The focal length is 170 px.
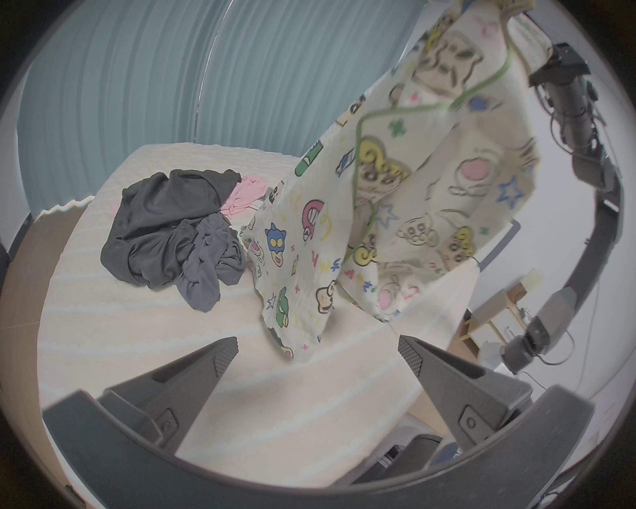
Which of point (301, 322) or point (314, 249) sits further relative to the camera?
point (301, 322)

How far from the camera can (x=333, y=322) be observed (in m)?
0.32

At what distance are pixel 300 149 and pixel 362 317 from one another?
1.66 m

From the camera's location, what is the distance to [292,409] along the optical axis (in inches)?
7.31

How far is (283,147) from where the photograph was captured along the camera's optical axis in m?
1.41

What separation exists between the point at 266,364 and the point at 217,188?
1.326ft

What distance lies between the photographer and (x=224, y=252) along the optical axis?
285mm

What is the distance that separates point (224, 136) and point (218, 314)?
1414 mm

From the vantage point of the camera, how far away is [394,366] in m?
0.28

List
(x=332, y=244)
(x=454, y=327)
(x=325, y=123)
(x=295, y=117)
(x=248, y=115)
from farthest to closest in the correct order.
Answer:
(x=325, y=123)
(x=295, y=117)
(x=248, y=115)
(x=454, y=327)
(x=332, y=244)

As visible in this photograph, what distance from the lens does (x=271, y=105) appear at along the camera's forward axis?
1075mm

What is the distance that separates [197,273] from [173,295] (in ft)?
0.21

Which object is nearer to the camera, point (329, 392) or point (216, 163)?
point (329, 392)

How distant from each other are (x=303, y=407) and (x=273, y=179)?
0.80 metres

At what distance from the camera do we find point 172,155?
0.61m

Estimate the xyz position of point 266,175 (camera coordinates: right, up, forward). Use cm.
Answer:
(-23.6, 36.7, 74.0)

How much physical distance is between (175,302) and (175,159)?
755 mm

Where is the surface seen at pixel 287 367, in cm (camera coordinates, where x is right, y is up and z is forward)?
(-4.5, -17.2, 23.0)

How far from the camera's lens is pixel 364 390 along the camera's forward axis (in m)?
0.23

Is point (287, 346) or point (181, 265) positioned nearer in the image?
point (287, 346)

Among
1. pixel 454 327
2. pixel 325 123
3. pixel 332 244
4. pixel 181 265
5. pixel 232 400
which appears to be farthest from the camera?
pixel 325 123

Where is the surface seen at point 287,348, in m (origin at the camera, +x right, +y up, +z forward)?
(-0.037, -0.118, 0.196)

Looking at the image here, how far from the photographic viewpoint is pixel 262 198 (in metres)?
0.52
